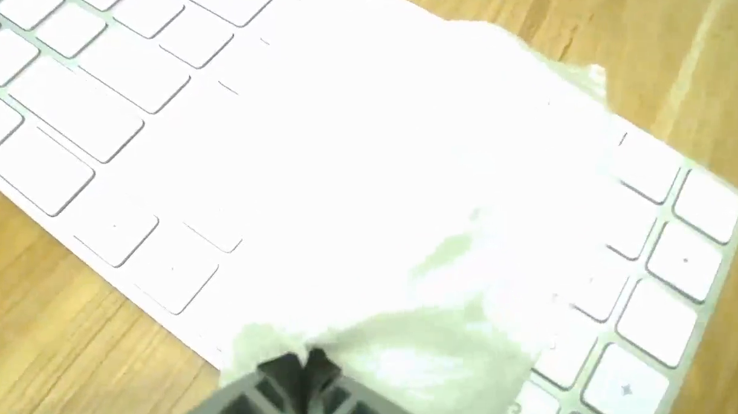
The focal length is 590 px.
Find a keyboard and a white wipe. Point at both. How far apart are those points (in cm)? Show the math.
Keyboard: pixel (58, 11), depth ≈ 17.1 cm
White wipe: pixel (424, 165), depth ≈ 14.1 cm
Gap across the image ≈ 11.3 cm
Depth gap = 17.1 - 14.1 = 3.0 cm
Straight-line distance = √(gap across the image² + depth gap²) = √(11.3² + 3.0²) = 11.7 cm
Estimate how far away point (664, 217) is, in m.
0.141
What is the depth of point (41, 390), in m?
0.127
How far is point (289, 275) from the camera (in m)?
0.133
